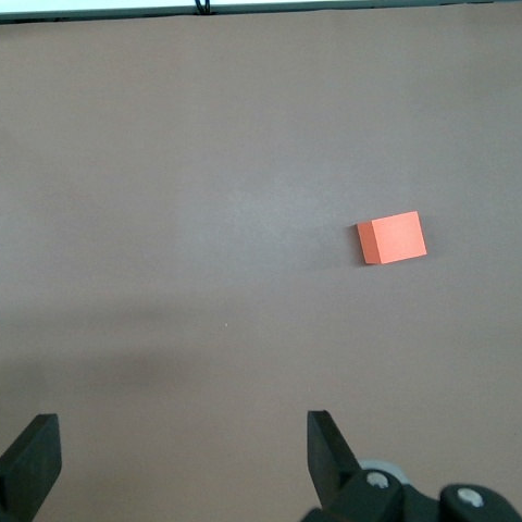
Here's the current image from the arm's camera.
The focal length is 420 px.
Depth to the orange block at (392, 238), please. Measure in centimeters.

55 centimeters

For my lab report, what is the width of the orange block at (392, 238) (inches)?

3 inches

